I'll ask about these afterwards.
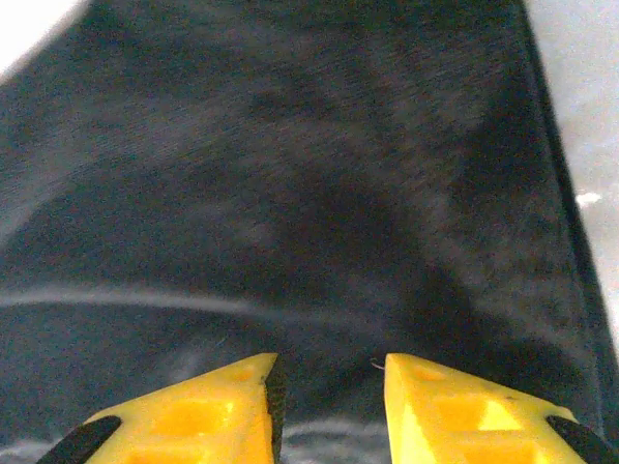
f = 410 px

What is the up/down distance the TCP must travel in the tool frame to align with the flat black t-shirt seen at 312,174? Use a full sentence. Looking through the wrist camera, the vertical separation between the gripper's forward line and the flat black t-shirt seen at 312,174 is 42 mm up.
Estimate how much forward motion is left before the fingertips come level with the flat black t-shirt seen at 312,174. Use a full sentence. The forward offset of the flat black t-shirt seen at 312,174 from the gripper's fingertips along the gripper's pointing direction is 18 mm.
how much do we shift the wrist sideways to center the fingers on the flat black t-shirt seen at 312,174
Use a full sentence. In the left-right direction, the flat black t-shirt seen at 312,174 is displaced from the claw by 5 mm to the left.
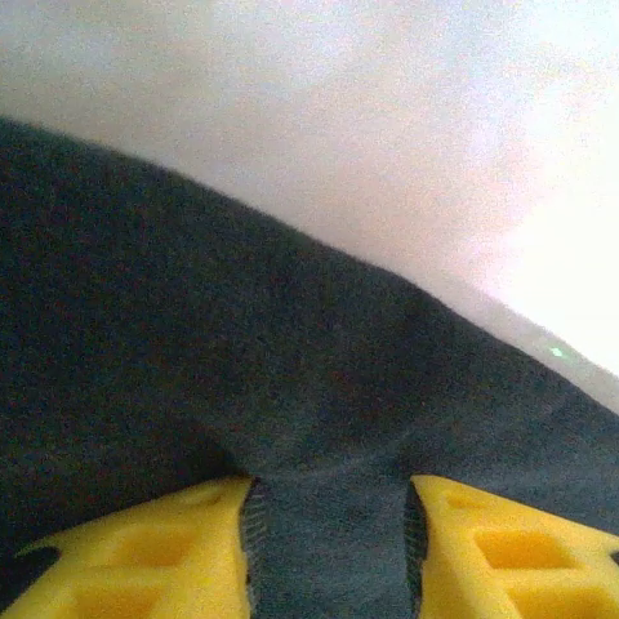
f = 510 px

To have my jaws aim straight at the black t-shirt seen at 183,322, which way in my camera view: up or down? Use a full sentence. To line up on the black t-shirt seen at 183,322, the camera view shows the gripper should go up.
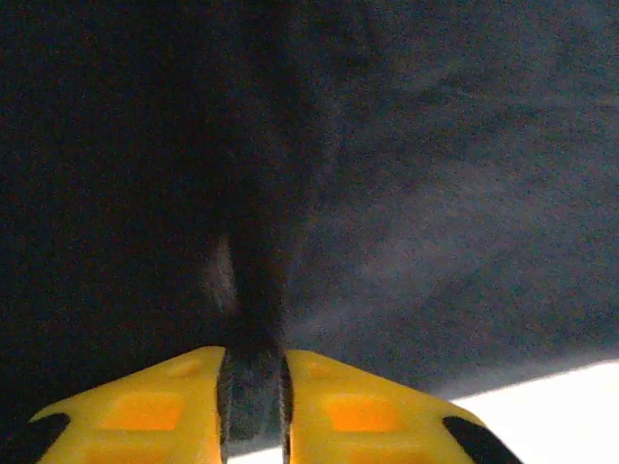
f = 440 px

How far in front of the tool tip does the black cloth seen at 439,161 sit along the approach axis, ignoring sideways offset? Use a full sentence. The remaining forward travel before the fingers are even with the black cloth seen at 439,161 is 35 mm.
